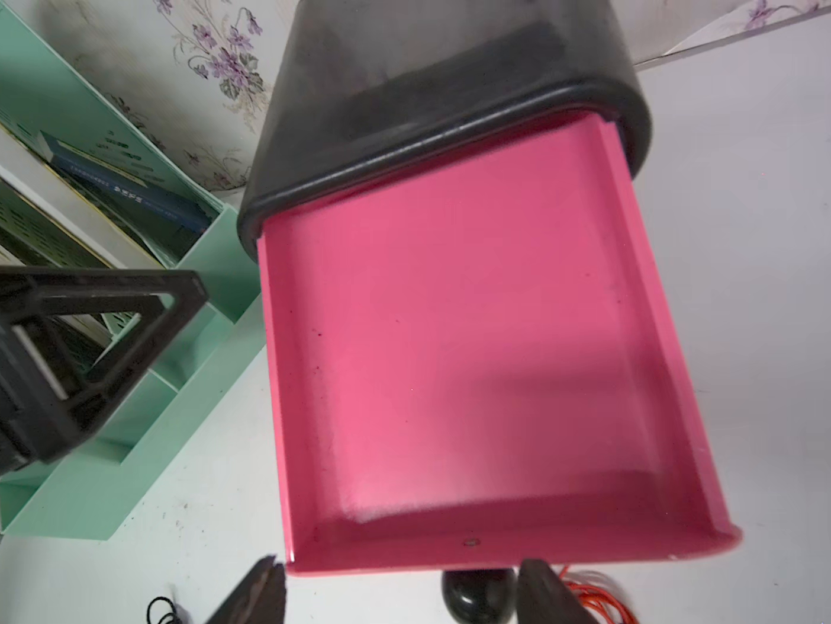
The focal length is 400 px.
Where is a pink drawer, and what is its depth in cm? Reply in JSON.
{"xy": [466, 344], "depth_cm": 19.2}
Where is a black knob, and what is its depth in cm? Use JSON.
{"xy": [474, 606], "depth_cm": 15.1}
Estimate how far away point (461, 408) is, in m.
0.189
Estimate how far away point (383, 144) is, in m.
0.173
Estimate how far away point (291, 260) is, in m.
0.229
